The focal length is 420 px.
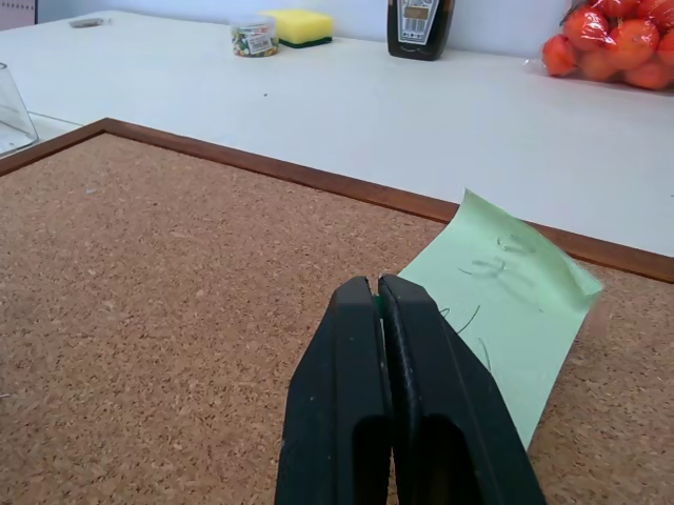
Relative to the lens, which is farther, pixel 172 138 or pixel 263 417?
pixel 172 138

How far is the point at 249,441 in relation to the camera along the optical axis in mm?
121

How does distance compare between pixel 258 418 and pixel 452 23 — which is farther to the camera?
pixel 452 23

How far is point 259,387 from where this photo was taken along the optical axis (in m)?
0.135

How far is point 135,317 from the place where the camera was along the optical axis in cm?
15.9

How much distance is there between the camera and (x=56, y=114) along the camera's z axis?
356 mm

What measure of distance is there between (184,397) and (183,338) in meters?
0.025

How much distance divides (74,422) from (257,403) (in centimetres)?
5.6

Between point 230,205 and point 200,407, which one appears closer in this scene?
point 200,407

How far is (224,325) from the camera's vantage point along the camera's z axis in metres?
0.156

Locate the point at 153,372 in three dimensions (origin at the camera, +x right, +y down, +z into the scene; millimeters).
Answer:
(-60, 40, 140)

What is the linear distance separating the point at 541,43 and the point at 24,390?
58.8 cm

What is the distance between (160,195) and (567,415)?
0.216 metres

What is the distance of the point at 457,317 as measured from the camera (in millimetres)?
137

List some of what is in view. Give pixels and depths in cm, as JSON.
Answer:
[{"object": "green note", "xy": [504, 306], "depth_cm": 13.9}]

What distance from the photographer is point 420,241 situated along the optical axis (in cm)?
19.6

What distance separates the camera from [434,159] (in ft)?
0.932

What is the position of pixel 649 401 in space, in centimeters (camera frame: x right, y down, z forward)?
(10.2, 4.7, 13.0)
